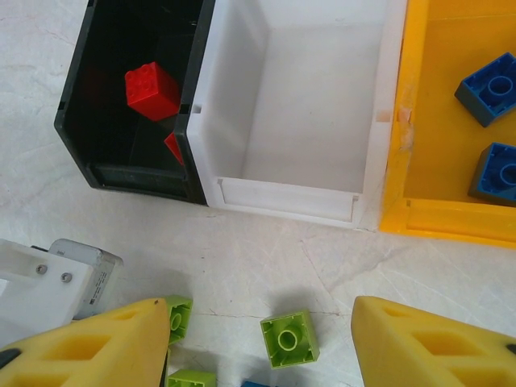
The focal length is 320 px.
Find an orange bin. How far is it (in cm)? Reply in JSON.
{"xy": [451, 222], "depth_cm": 17.8}
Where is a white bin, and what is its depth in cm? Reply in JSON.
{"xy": [282, 205], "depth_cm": 21.5}
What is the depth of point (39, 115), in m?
0.370
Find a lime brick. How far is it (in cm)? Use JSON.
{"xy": [289, 339], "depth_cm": 21.9}
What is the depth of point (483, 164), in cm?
19.3
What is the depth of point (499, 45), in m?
0.220
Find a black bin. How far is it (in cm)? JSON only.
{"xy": [137, 173], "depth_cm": 25.4}
